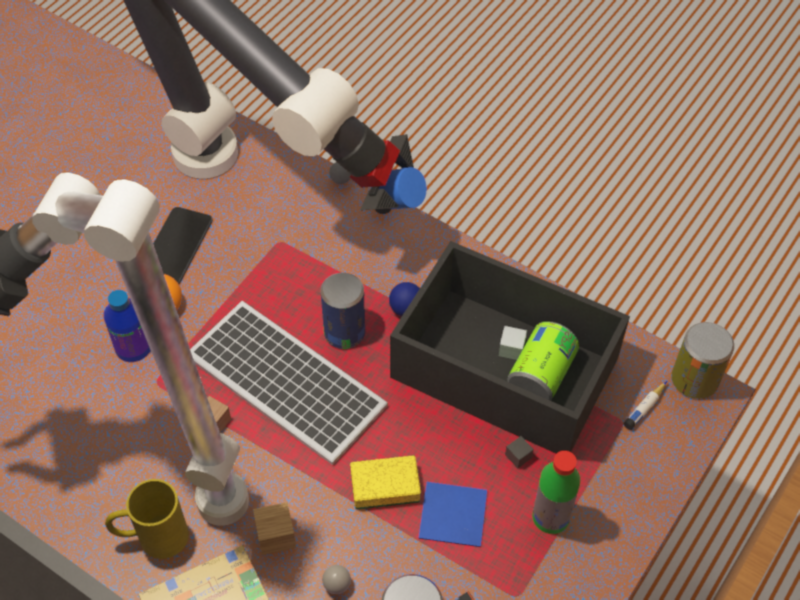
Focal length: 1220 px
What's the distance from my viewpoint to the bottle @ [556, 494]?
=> 5 ft.
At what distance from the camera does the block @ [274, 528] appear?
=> 6 ft.
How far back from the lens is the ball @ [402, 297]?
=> 6 ft.
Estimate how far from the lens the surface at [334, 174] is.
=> 7 ft.
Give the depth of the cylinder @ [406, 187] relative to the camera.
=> 6 ft.
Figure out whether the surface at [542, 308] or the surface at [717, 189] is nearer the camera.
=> The surface at [542, 308].
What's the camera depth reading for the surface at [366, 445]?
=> 6 ft.
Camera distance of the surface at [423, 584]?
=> 5 ft.
